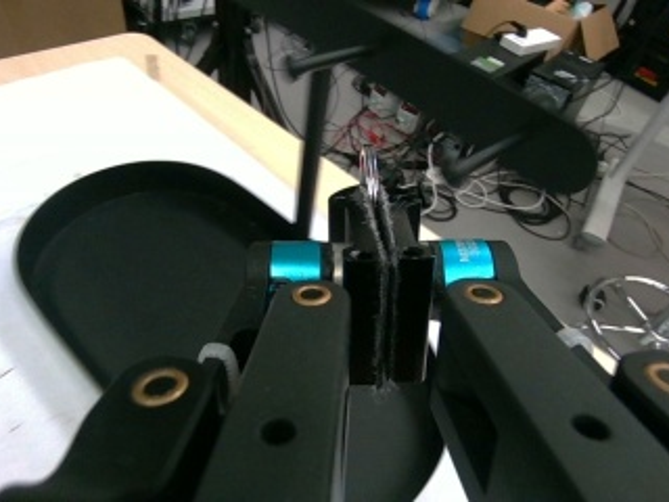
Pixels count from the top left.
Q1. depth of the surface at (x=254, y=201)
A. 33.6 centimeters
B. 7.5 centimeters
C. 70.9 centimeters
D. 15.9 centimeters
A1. A

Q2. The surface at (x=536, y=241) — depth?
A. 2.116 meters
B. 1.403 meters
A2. B

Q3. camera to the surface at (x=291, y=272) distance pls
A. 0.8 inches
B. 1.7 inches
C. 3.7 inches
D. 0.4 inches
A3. C

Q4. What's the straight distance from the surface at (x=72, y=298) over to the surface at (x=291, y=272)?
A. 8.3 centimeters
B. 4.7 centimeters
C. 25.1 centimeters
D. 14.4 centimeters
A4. C

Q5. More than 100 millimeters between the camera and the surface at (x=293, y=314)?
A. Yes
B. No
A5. B

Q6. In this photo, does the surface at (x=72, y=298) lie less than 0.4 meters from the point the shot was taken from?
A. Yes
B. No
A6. A

